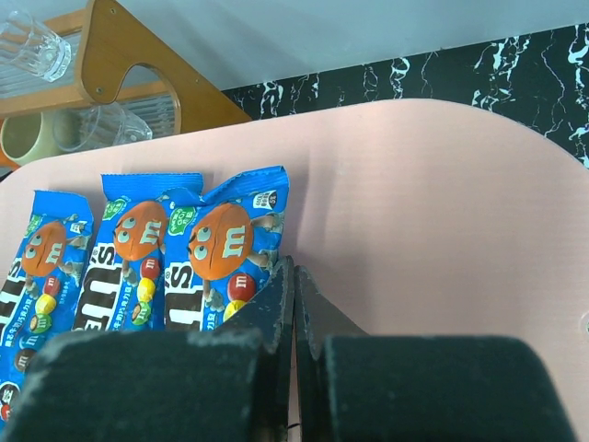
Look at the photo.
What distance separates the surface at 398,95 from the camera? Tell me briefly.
In this image, the depth of the surface at 398,95 is roughly 526 millimetres.
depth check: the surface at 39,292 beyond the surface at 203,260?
yes
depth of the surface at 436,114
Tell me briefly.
The surface at 436,114 sits 142 millimetres from the camera.
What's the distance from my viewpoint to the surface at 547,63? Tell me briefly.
The surface at 547,63 appears at a camera distance of 456 millimetres.
